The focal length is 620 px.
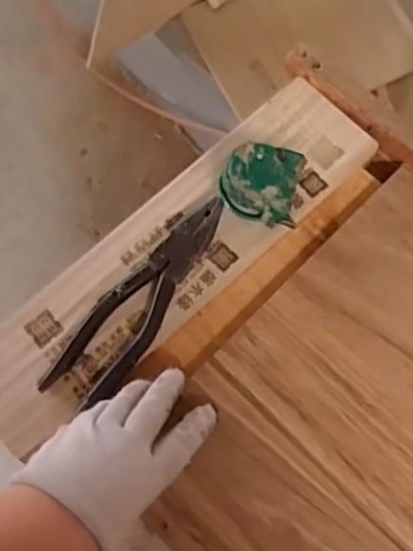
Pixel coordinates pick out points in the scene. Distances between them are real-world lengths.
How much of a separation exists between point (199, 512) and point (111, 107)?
3.573 feet

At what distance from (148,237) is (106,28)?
2.613 feet

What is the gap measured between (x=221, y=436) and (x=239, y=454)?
1.7 cm

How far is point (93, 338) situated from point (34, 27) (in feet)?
3.30

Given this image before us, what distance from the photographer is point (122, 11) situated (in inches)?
44.68

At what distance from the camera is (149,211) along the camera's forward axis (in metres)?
0.48

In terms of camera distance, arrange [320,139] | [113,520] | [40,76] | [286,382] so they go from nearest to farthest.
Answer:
[113,520] → [286,382] → [320,139] → [40,76]

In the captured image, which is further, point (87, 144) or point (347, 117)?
point (87, 144)

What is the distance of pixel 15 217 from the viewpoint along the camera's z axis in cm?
128.4

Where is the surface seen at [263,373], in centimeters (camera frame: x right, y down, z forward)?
(4.1, 7.2, 44.8)

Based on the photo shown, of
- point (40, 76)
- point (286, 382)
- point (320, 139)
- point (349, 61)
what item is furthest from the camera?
point (40, 76)

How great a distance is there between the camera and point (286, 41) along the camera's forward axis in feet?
3.67

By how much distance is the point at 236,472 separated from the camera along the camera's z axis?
0.43 metres

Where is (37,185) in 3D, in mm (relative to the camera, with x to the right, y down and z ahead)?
(-354, -189, 1290)

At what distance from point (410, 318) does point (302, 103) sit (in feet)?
0.64

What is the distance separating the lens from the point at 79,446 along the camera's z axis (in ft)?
1.24

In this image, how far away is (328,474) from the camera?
43.1 cm

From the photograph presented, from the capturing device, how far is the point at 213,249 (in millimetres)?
475

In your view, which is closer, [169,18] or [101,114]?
[169,18]

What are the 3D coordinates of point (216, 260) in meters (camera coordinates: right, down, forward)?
(0.007, -0.011, 0.473)

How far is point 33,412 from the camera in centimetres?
43.4

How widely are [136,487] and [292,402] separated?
13.2 cm

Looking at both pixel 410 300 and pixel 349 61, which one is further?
pixel 349 61
